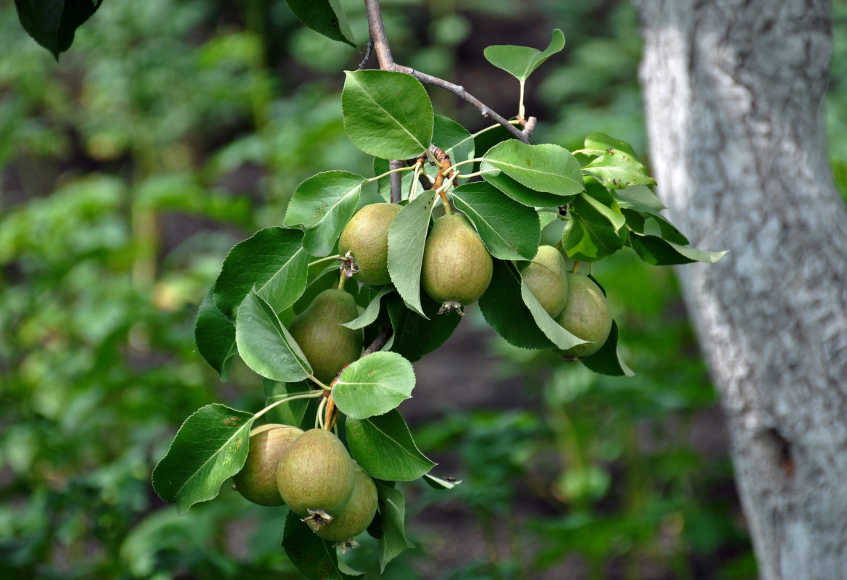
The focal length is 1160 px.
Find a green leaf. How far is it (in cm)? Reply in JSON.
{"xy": [410, 248], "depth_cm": 63.3}
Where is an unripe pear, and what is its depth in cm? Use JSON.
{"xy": [455, 262], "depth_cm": 63.2}
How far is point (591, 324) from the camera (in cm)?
68.3
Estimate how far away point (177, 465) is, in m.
0.64
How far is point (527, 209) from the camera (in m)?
0.66
